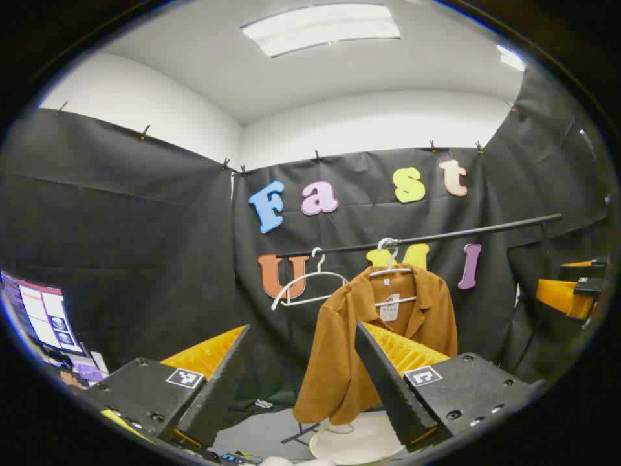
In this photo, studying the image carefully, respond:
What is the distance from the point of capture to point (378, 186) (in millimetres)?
1060

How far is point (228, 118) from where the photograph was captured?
175.7 centimetres

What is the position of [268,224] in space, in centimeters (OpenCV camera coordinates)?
(-23.4, -5.6, 115.9)

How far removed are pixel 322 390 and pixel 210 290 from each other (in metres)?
0.794

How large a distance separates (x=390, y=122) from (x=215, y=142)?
1545 mm

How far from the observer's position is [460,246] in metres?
0.888

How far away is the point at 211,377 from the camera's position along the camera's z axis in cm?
6.8

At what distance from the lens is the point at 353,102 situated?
160.3 cm

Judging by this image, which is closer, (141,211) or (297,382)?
(141,211)

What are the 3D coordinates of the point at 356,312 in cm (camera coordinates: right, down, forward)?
(10.6, 20.5, 43.8)

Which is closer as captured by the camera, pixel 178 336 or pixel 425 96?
pixel 178 336

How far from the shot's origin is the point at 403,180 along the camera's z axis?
1.026 m

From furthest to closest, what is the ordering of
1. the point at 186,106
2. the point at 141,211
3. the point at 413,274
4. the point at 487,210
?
the point at 186,106 > the point at 487,210 > the point at 141,211 > the point at 413,274

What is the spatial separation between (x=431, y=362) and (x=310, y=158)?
1.282 meters

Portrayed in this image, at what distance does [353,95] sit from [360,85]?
0.156 m

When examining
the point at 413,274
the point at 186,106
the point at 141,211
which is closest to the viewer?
the point at 413,274

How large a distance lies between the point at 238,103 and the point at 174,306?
6.853 feet

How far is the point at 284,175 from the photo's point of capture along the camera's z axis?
120.0cm

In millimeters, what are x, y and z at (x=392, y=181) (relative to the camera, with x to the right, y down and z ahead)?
(447, -319, 1045)

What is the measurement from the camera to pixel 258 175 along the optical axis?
1.240m

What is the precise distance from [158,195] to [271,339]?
3.413 feet

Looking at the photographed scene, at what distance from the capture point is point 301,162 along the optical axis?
3.951 feet

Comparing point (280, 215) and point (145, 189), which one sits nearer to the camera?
point (145, 189)
